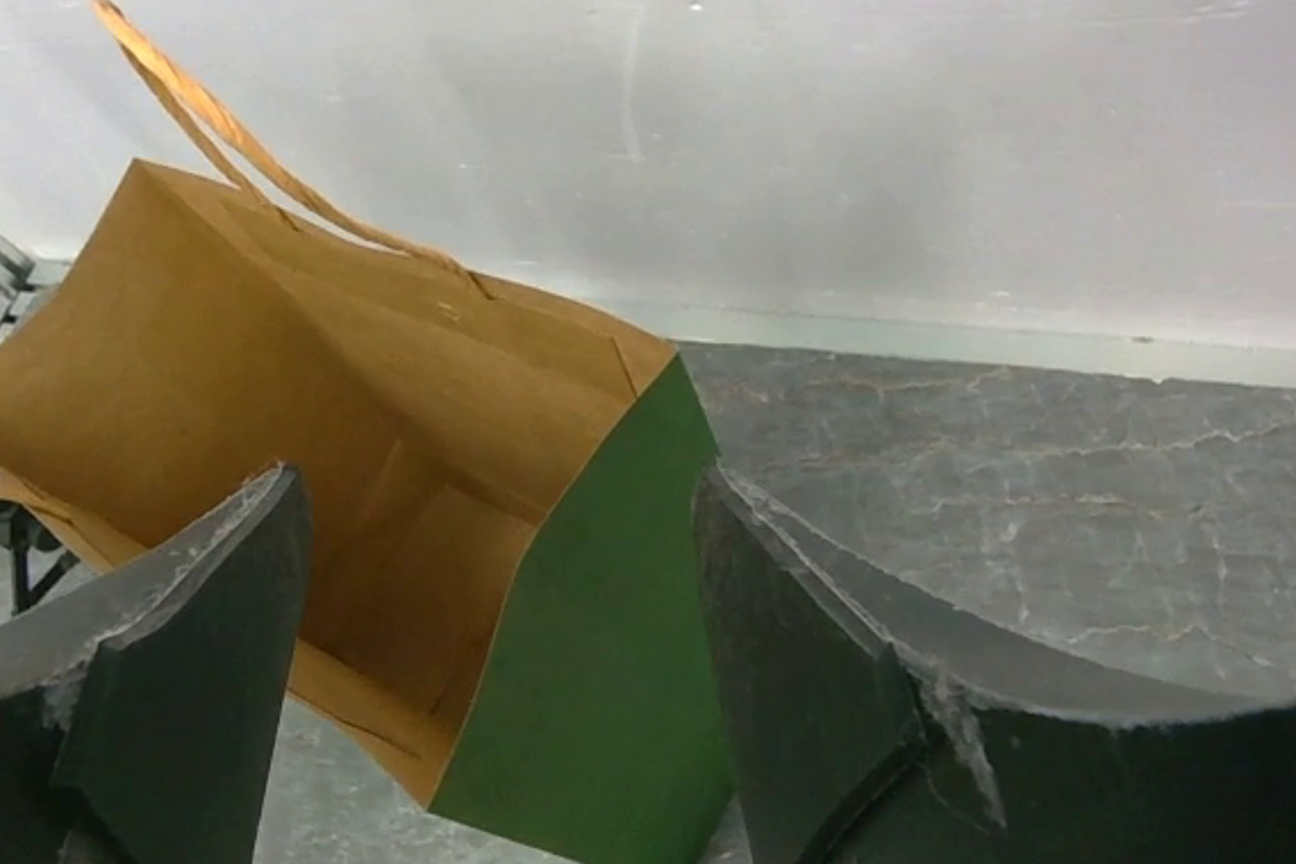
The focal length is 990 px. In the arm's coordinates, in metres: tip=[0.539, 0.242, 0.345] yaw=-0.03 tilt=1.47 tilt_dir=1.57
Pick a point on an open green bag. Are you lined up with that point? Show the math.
Open green bag: at (596, 603)
Going straight down, the gripper lands at: (757, 828)
Gap right in the picture ≈ -0.011 m
Gap up in the picture ≈ 0.020 m
Picture right, in the arm's axes = (cos(yaw), sin(yaw)) = (cos(-0.03), sin(-0.03)) = (1.000, -0.030)
Picture up, in the arm's axes = (-sin(yaw), cos(yaw)) = (0.030, 1.000)
Move = gap right · picture right + gap up · picture up = -0.011 · (1.000, -0.030) + 0.020 · (0.030, 1.000) = (-0.010, 0.020) m
New position = tip + move = (0.539, 0.242) + (-0.010, 0.020) = (0.529, 0.262) m
Distance to move = √((-0.010)² + 0.020²) = 0.022 m
Lined up (within 0.02 m)? 0.022 ≥ 0.02, so no
